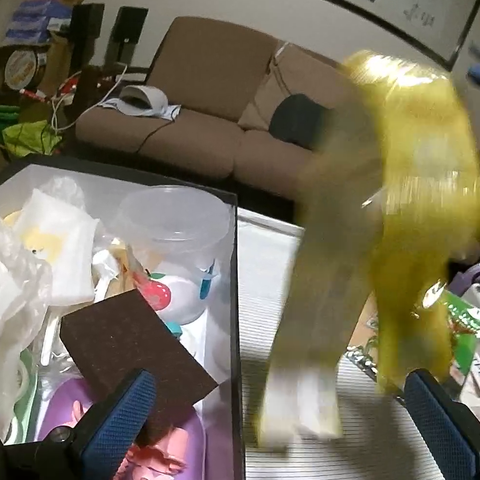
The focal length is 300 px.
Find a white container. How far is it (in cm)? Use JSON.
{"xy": [176, 230], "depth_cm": 26.4}
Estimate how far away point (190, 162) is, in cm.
91.6
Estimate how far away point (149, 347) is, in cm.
19.1
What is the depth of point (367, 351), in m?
0.389
